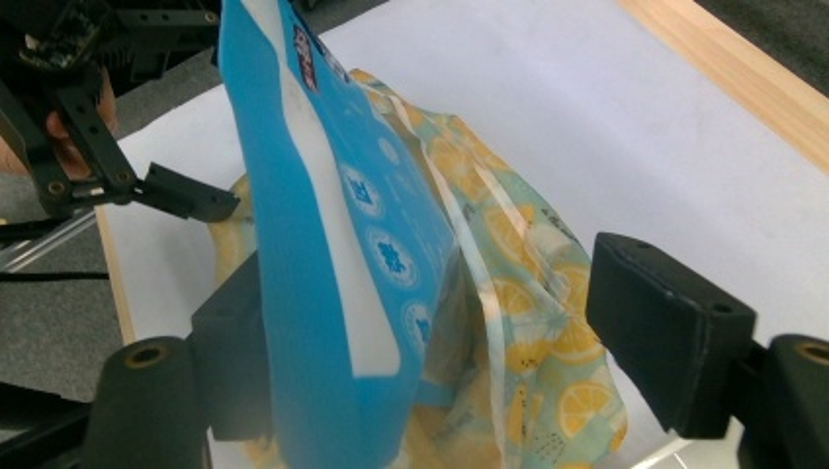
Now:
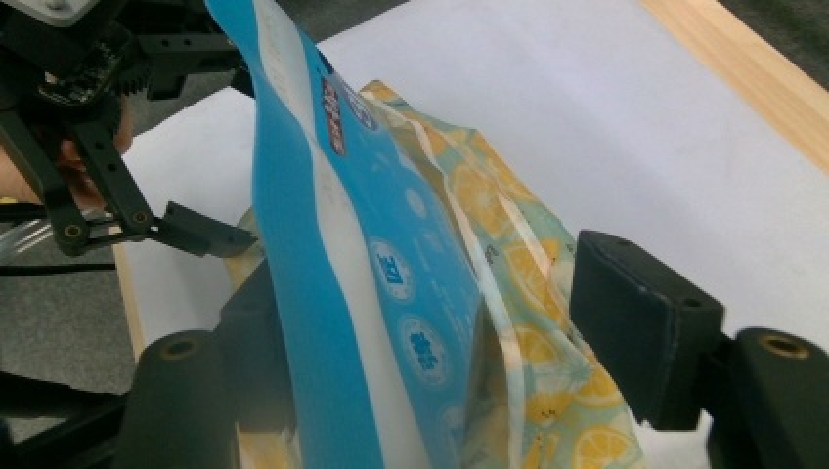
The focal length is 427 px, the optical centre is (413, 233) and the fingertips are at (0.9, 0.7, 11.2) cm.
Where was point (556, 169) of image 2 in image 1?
[533, 149]
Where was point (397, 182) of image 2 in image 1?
[370, 130]
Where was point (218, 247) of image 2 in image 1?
[201, 208]
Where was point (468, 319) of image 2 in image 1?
[440, 250]
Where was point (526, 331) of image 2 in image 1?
[505, 283]
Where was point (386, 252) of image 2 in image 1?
[357, 177]
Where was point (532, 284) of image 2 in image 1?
[510, 243]
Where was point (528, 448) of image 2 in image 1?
[511, 399]
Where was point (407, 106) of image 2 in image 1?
[385, 86]
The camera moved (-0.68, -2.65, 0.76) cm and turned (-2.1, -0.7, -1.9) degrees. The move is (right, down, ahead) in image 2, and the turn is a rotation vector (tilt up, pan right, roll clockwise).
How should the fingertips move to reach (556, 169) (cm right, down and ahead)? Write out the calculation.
Match in image 1: (533, 149)
Lens distortion: small
Corrected for the turn = (533, 149) rotated by (2.1, 0.7, 1.9) degrees = (543, 136)
Shift in y = 136 − 169 = -33 px
Pixels from centre = 136 − 233 = -97 px
Depth = (focal length × move down − pixels from centre × move ahead) ÷ shift = (427 × (-2.65) − (-97) × 0.76) ÷ (-33) = (-1131.55 − (-73.72)) ÷ (-33) = -1057.83 ÷ (-33) = 32.1 cm
Right of the camera = (x − centre x) × depth ÷ focal length = (556 − 413) × 32.1 ÷ 427 = 10.8 cm
Down from the camera = (y − centre y) × depth ÷ focal length = (169 − 233) × 32.1 ÷ 427 = -4.8 cm
From the fingertips = (right, down, depth) − fingertips = (10.8, -4.8, 32.1) − (0.9, 0.7, 11.2) = (9.9, -5.5, 20.9) cm
Between the fingers? no
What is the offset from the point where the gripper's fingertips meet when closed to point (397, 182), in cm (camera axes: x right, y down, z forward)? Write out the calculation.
Match in image 1: (370, 130)
Lens distortion: small
Corrected for the turn = (370, 130) rotated by (2.1, 0.7, 1.9) degrees = (379, 112)
Shift in y = 112 − 182 = -70 px
Pixels from centre = 112 − 233 = -121 px
Depth = (focal length × move down − pixels from centre × move ahead) ÷ shift = (427 × (-2.65) − (-121) × 0.76) ÷ (-70) = (-1131.55 − (-91.96)) ÷ (-70) = -1039.59 ÷ (-70) = 14.9 cm
Right of the camera = (x − centre x) × depth ÷ focal length = (397 − 413) × 14.9 ÷ 427 = -0.6 cm
Down from the camera = (y − centre y) × depth ÷ focal length = (182 − 233) × 14.9 ÷ 427 = -1.8 cm
From the fingertips = (right, down, depth) − fingertips = (-0.6, -1.8, 14.9) − (0.9, 0.7, 11.2) = (-1.5, -2.5, 3.7) cm
Between the fingers? no
